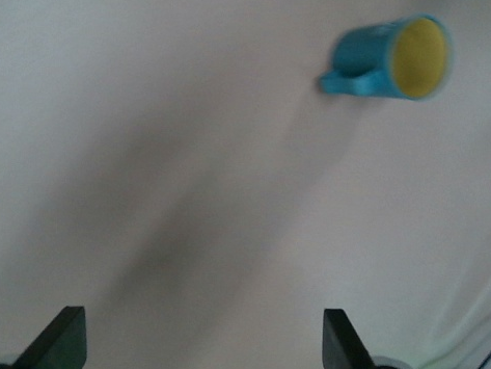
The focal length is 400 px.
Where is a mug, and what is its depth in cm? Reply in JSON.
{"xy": [412, 68], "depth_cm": 42.0}
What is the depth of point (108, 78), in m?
0.36
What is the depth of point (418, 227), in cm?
55.1
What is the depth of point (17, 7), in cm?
32.8
